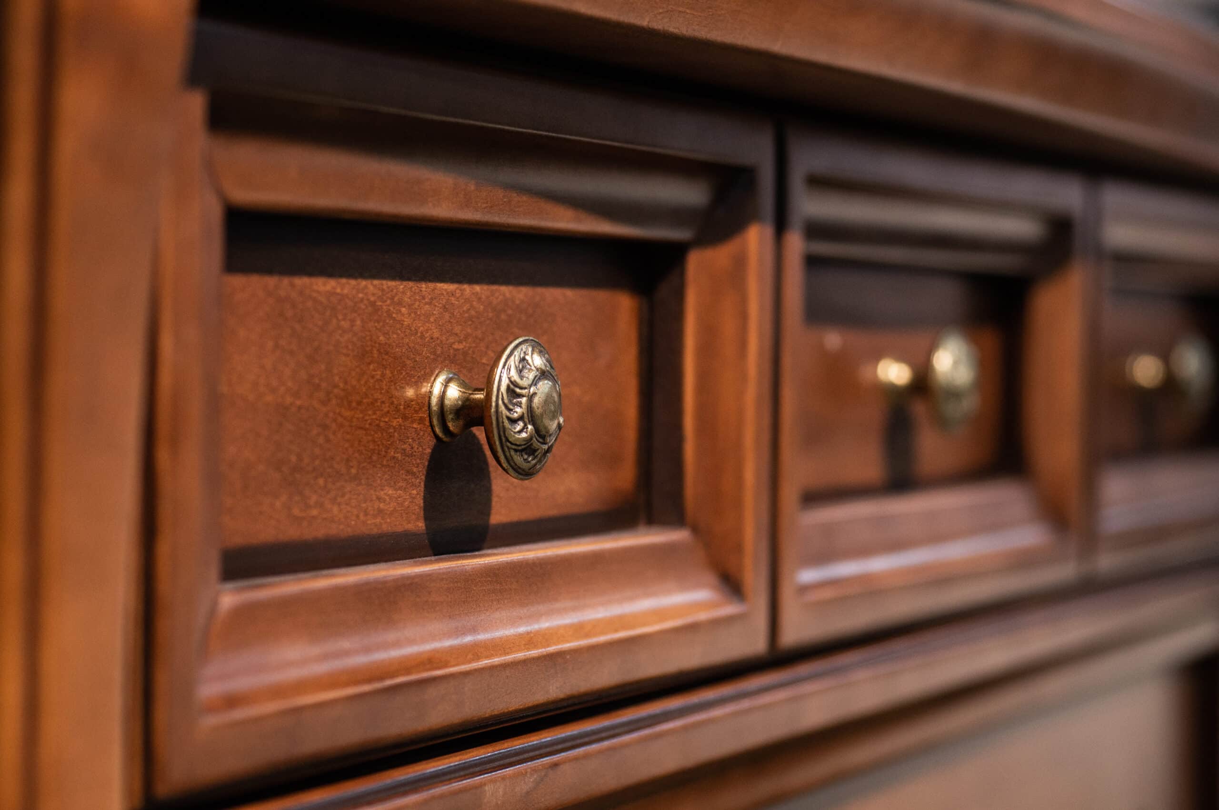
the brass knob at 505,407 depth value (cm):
31.1
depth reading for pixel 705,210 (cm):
36.3
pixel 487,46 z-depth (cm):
32.0
